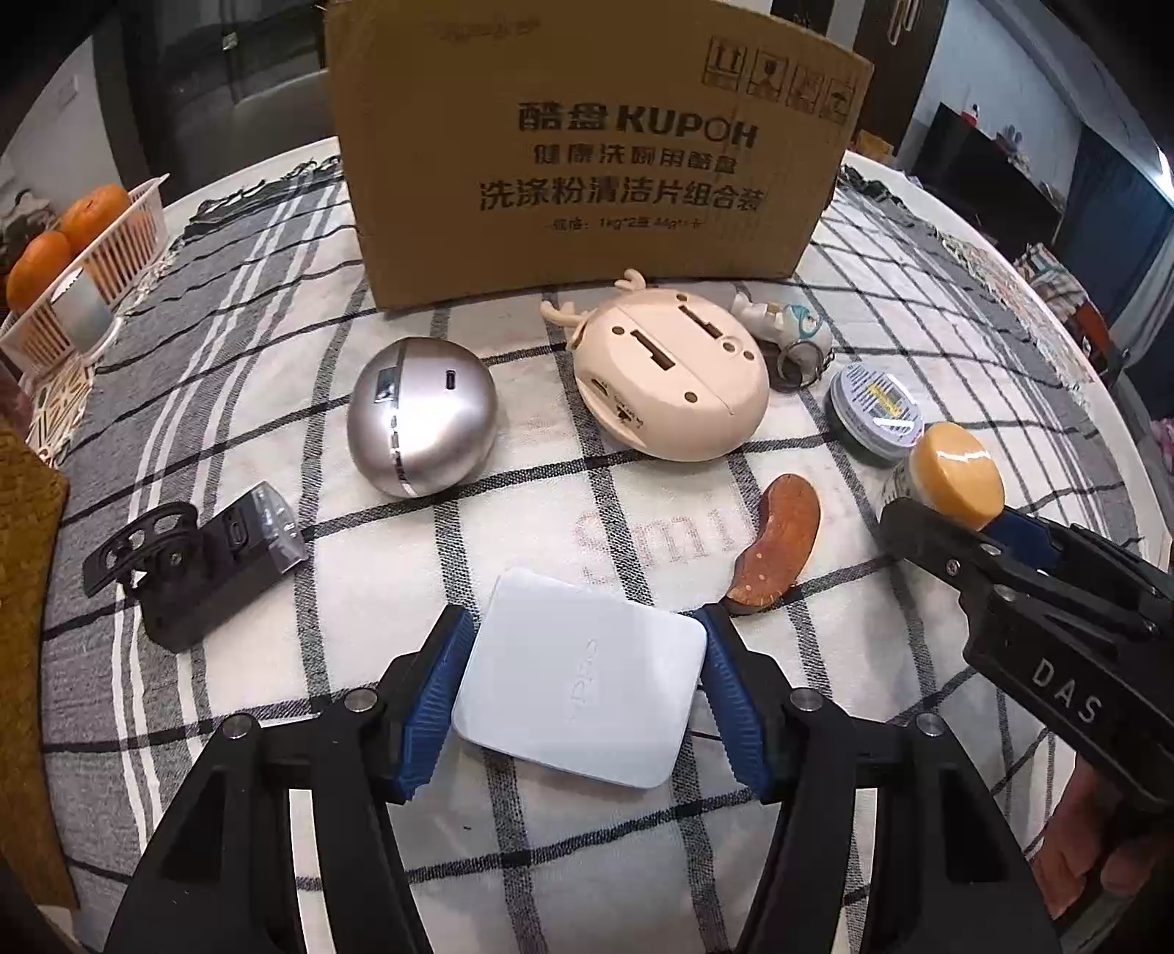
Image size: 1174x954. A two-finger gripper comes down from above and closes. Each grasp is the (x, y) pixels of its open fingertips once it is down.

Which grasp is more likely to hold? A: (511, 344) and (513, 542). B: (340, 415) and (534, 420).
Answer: B

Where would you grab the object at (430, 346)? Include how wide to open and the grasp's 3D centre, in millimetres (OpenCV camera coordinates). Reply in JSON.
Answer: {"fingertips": [[331, 467], [527, 395]], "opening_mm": 75, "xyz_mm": [-54, -24, 150]}

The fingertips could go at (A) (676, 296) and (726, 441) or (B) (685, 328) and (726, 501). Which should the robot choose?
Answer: B

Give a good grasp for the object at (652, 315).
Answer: [[543, 401], [770, 409]]

